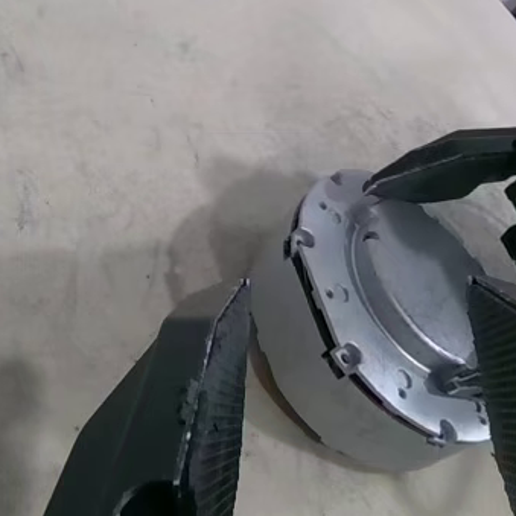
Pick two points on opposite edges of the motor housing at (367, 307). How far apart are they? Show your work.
Actual span ≈ 9.4 cm
Endpoints: (362, 170), (373, 467)
Span in the image = √((373 − 362)² + (467 − 170)²) = 297 px
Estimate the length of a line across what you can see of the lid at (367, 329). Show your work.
Actual span ≈ 9.4 cm
Endpoints: (363, 170), (371, 467)
Span in the image = √((371 − 363)² + (467 − 170)²) = 297 px
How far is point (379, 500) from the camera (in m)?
0.17
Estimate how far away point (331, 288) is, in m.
0.16
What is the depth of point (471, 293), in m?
0.11
